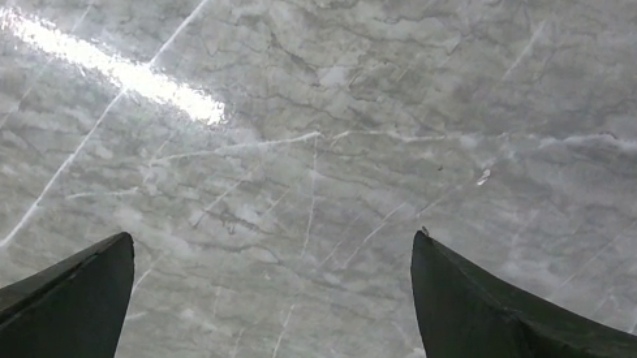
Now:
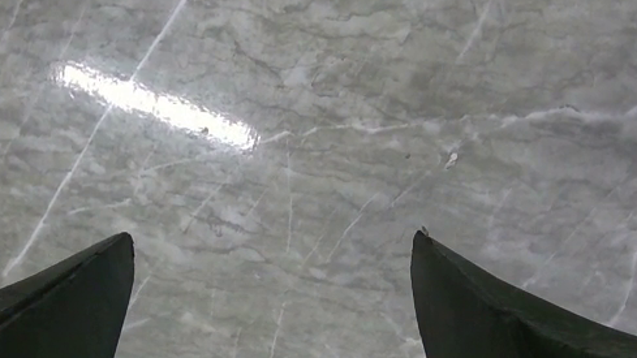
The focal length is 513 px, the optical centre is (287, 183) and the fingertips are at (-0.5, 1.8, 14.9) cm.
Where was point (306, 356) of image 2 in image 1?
out of view
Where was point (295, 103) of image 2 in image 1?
[329, 104]
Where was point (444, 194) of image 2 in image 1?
[472, 210]
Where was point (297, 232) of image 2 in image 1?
[315, 236]
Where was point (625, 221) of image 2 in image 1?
out of view
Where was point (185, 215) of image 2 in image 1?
[197, 209]
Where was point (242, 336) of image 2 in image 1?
[245, 336]
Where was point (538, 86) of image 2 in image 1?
[581, 110]
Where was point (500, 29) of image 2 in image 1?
[552, 49]
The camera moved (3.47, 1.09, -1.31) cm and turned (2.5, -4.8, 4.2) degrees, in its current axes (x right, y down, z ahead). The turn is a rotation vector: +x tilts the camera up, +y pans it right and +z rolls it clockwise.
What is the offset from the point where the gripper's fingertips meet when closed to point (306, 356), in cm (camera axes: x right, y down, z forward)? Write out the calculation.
Match in image 1: out of view, so can't triangulate
Depth ≈ 30.7 cm
Right of the camera = (x - centre x) · depth / focal length = (306 - 287) · 30.7 / 513 = 1.1 cm
Down from the camera = (y - centre y) · depth / focal length = (356 - 183) · 30.7 / 513 = 10.4 cm
Offset = (right, down, depth) - fingertips = (1.1, 10.4, 30.7) - (-0.5, 1.8, 14.9) = (1.6, 8.6, 15.8) cm
Would closing now pinch that exact spot? no
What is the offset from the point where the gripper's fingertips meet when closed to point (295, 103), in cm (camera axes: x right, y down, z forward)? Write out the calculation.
Match in image 1: (329, 104)
Lens distortion: small
Without the rotation = (329, 104) rotated by (-2.5, 4.8, -4.2) degrees = (367, 122)
Shift in x = 367 - 295 = 72 px
Pixels from centre = 367 - 287 = 80 px
Depth = (focal length · move right - pixels from centre · move ahead) / shift = (513 · 3.47 - 80 · (-1.31)) / 72 = (1780.11 - (-104.8)) / 72 = 1884.91 / 72 = 26.2 cm
Right of the camera = (x - centre x) · depth / focal length = (295 - 287) · 26.2 / 513 = 0.4 cm
Down from the camera = (y - centre y) · depth / focal length = (103 - 183) · 26.2 / 513 = -4.1 cm
Offset = (right, down, depth) - fingertips = (0.4, -4.1, 26.2) - (-0.5, 1.8, 14.9) = (0.9, -5.9, 11.3) cm
Would closing now pinch that exact spot? no
